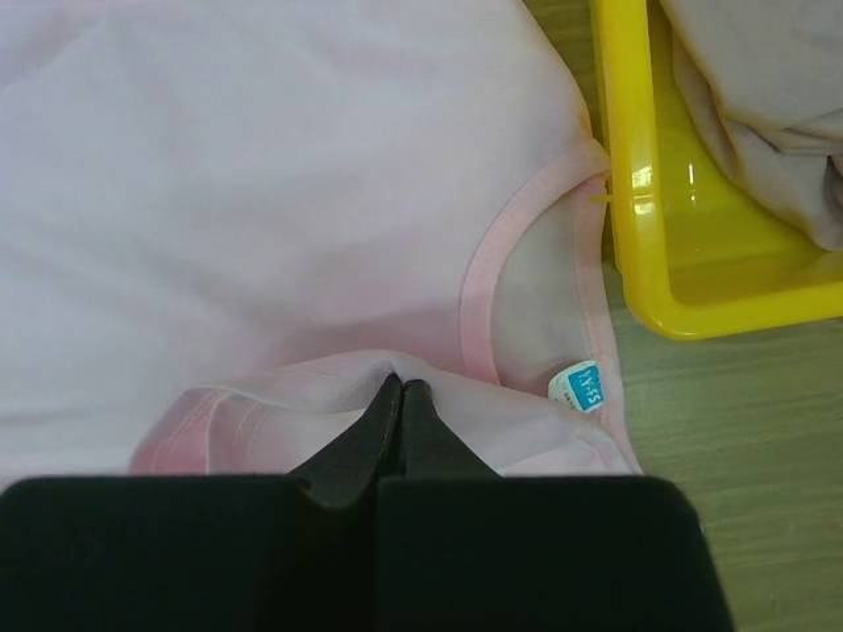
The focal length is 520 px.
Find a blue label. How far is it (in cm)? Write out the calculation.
Location: (586, 387)
Edges: (581, 370), (596, 407)
Size in pixels = √((596 − 581)² + (407 − 370)²) = 40 px
Actual size ≈ 1.9 cm
Depth = focal length × actual size ÷ size in pixels = 520 × 1.9 ÷ 40 = 24.7 cm
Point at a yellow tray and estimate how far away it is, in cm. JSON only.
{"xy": [709, 266], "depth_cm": 22.5}
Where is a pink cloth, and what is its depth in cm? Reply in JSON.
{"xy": [250, 187], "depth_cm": 22.3}
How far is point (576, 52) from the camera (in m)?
0.212
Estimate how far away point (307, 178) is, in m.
0.222
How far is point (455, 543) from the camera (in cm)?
3.2
